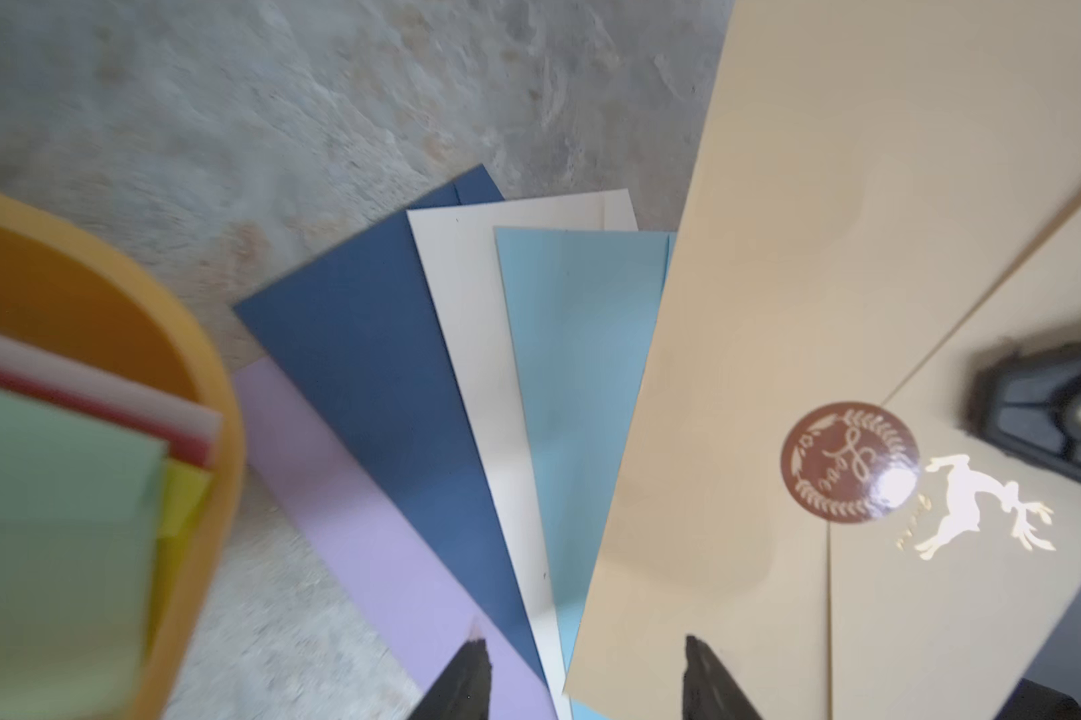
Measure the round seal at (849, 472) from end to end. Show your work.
Real size ~ 3.1 cm
Opposite edges: (844, 401), (854, 522)
Size in the image = sqrt((854 - 844)**2 + (522 - 401)**2) = 121 px
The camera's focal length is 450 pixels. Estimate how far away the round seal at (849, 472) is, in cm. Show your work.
Depth = focal length * real size / size in the image = 450 * 3.1 / 121 = 11.5 cm
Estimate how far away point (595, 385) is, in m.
0.21
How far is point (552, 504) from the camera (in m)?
0.20
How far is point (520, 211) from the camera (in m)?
0.19
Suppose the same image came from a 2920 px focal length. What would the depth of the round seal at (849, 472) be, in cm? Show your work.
Depth = focal length * real size / size in the image = 2920 * 3.1 / 121 = 74.8 cm
